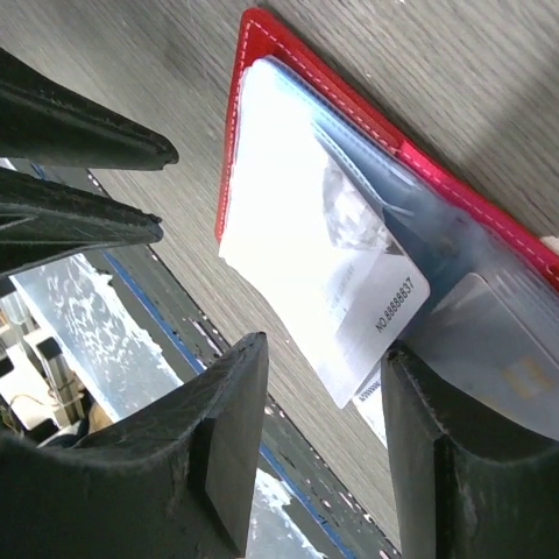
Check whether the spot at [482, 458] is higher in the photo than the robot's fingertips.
No.
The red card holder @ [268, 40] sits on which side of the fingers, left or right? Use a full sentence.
To line up with the red card holder @ [268, 40], the gripper must shift left.
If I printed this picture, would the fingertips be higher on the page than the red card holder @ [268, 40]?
No.
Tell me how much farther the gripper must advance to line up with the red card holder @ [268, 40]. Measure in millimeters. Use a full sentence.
Counting only the direction the gripper points, the red card holder @ [268, 40] is ahead of the jaw tips by 54 mm.
